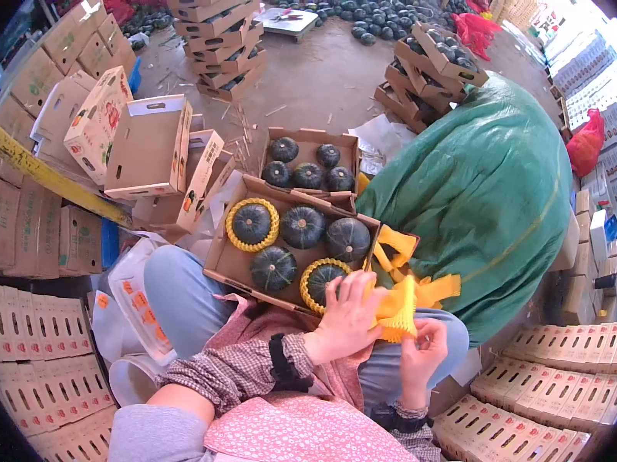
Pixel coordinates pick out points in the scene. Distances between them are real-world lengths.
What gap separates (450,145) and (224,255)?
0.662 metres

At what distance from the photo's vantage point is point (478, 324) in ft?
1.887

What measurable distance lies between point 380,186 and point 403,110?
1.619 feet

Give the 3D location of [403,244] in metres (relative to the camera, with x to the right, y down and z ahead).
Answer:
(0.263, 0.040, 0.625)

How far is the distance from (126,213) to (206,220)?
0.973ft

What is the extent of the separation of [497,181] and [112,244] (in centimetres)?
133.0

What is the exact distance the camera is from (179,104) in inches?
23.31

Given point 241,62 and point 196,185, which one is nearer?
point 196,185

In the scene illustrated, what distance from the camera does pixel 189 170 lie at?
682mm

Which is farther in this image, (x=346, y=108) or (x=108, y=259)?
(x=346, y=108)

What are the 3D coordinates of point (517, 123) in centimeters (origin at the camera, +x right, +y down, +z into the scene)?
(66.8, -33.4, 46.9)

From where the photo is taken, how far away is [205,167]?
0.640 metres

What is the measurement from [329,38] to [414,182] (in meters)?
1.112

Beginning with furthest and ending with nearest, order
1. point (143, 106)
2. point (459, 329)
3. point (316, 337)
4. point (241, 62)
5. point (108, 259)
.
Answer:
point (241, 62) → point (108, 259) → point (143, 106) → point (459, 329) → point (316, 337)

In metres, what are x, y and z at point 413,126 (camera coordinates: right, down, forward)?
(0.471, -0.466, 0.916)

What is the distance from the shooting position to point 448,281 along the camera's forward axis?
0.599m

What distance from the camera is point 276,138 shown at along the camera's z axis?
29.11 inches

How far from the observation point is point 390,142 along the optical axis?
85.1 centimetres

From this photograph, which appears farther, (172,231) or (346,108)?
(346,108)

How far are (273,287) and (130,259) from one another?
0.533 m

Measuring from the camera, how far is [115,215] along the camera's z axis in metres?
0.592

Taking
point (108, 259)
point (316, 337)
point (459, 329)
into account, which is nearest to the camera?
point (316, 337)

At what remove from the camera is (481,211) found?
555 mm
